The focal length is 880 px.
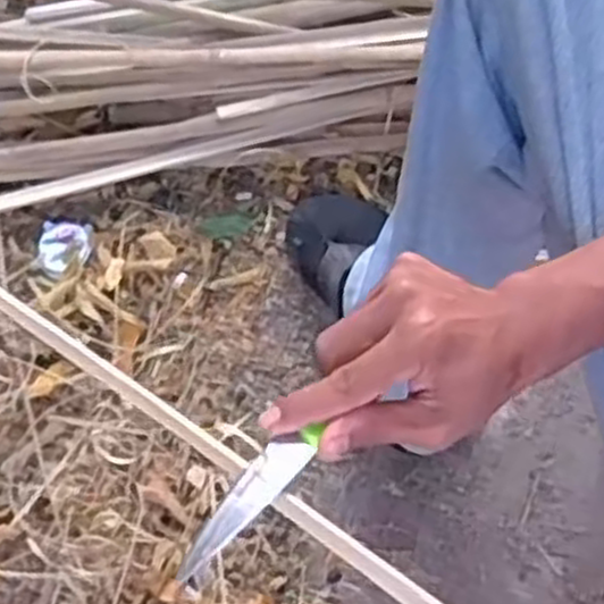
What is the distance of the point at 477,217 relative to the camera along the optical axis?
61.0cm

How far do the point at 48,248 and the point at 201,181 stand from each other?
0.518ft

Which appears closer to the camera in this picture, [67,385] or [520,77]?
[520,77]

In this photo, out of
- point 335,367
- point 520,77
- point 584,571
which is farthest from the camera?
point 584,571

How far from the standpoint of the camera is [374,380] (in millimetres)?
426

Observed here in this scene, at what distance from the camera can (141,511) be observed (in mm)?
808

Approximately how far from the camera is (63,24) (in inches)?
35.14

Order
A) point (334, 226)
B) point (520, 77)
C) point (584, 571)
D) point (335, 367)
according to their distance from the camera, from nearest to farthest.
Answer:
point (335, 367) → point (520, 77) → point (584, 571) → point (334, 226)

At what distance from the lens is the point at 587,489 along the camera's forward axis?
78.7cm

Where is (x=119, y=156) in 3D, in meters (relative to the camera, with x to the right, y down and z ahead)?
(-0.177, -0.145, 0.880)

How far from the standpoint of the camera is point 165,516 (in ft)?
2.65

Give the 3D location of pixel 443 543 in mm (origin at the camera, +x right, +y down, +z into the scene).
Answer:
(127, 211, 796)

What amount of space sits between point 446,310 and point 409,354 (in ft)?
0.10

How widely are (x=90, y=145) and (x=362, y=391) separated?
544 mm

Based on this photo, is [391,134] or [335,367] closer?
[335,367]

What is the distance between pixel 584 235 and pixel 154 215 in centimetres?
49.8

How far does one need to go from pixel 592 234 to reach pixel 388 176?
40.5 cm

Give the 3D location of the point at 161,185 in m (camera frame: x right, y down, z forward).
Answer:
(-0.140, -0.119, 0.904)

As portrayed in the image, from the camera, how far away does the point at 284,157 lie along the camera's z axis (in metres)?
0.89

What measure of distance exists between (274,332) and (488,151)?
351 mm

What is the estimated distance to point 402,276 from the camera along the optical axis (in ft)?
1.45

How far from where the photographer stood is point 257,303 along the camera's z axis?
2.858ft
